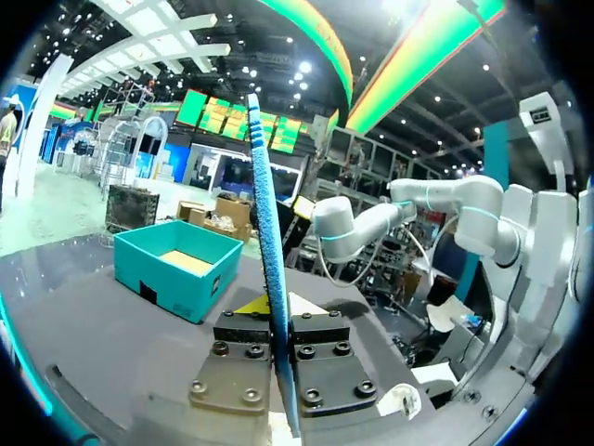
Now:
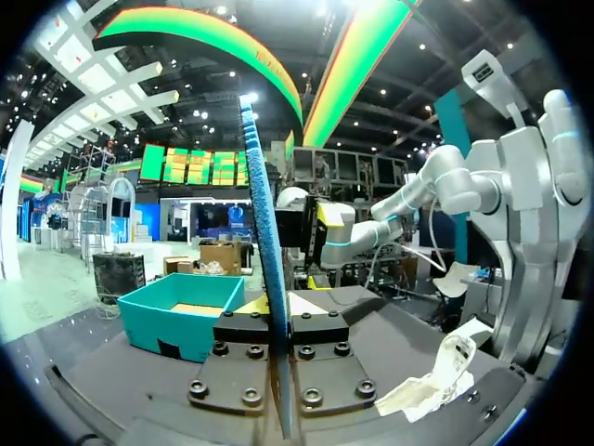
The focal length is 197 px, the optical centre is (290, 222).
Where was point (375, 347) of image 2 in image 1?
hidden
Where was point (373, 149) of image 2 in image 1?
[413, 152]
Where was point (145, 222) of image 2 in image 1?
[171, 163]
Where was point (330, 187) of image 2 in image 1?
[360, 176]
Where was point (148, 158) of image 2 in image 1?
[189, 103]
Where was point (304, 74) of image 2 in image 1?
[363, 58]
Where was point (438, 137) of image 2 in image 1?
[479, 163]
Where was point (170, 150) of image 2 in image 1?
[212, 99]
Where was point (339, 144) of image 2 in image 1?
[381, 136]
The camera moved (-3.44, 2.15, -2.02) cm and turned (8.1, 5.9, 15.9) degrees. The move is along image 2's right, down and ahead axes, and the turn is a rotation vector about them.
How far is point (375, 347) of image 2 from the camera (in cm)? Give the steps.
Match in image 1: hidden, so can't triangulate
Depth by eye ≈ 42.1 cm
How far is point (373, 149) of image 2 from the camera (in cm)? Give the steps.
Match in image 1: (413, 152)
Lens distortion: too large to triangulate
Depth by eye ≈ 669.2 cm
